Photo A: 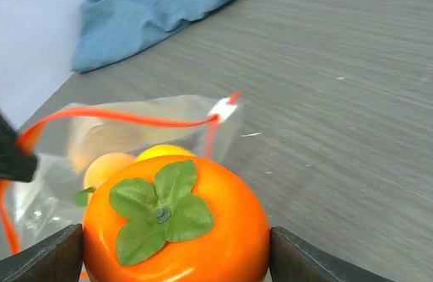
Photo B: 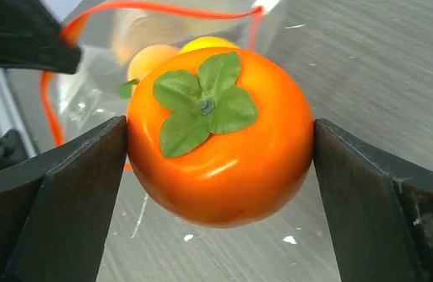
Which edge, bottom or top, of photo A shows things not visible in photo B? top
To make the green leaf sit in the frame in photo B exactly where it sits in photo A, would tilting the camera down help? no
